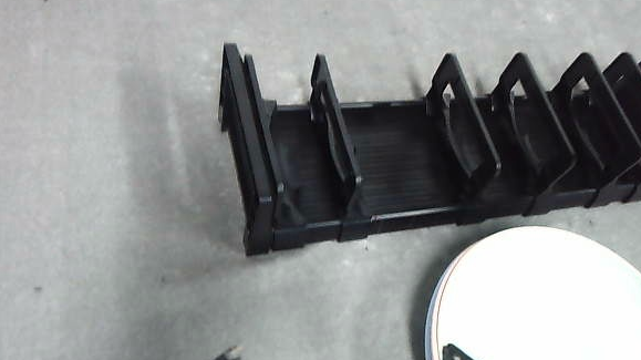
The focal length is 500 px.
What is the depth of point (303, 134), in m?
0.403
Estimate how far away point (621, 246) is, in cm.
45.2
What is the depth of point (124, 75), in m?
0.392
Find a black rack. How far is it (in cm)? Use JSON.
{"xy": [330, 171], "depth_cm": 39.3}
